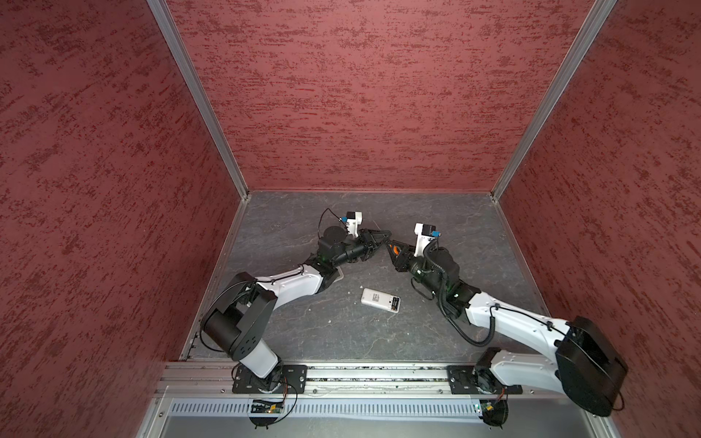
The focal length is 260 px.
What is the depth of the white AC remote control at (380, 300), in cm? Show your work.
Real span ≈ 13.3 cm
Edge pixels: (361, 295), (400, 304)
Span in the image = √((400 - 361)² + (304 - 295)²) = 40 px
Depth = focal length × real span / span in the image = 260 × 13.3 / 40 = 86.5 cm
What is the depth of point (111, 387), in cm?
60.1
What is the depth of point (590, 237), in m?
0.773
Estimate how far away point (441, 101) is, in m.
0.931
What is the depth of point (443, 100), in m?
0.925
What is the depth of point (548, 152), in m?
0.944
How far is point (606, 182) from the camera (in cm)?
72.6
